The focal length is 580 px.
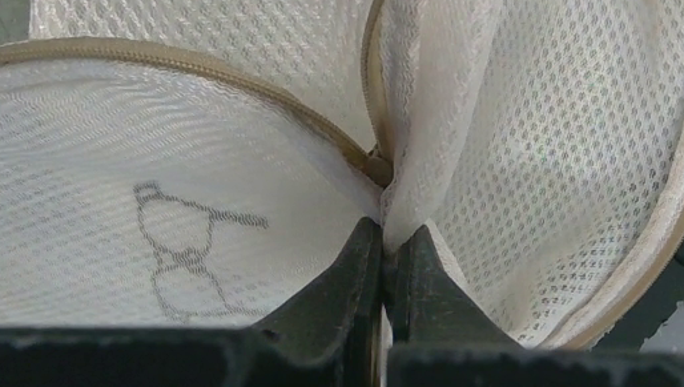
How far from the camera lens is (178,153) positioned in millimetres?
180

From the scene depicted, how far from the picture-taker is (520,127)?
6.35 inches

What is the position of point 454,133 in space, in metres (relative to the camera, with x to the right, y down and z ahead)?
(0.027, -0.014, 0.133)

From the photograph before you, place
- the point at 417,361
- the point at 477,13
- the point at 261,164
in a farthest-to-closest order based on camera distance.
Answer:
the point at 261,164 > the point at 477,13 > the point at 417,361

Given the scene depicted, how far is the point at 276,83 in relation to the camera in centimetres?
17.5

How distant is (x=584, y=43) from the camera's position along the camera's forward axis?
15.7 centimetres

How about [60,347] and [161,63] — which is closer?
[60,347]

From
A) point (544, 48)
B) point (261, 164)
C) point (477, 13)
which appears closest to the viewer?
point (477, 13)

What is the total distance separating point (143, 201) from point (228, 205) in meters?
0.026

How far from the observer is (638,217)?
158 mm

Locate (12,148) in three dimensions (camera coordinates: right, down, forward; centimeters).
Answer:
(-9.7, -1.4, 18.5)

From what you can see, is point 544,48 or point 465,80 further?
point 544,48

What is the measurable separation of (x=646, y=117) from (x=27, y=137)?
7.20 inches

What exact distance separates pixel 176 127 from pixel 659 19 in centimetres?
14.4

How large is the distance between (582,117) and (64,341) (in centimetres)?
15.3

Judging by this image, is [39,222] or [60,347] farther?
[39,222]

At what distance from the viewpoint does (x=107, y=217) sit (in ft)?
0.634

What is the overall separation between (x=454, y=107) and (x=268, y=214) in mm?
78

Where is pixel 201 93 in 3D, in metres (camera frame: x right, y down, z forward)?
(-0.039, -0.029, 0.170)

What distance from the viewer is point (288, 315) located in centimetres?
8.8

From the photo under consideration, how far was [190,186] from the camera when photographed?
7.34 inches

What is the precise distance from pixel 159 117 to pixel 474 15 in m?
0.096

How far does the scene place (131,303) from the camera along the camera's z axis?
0.202m
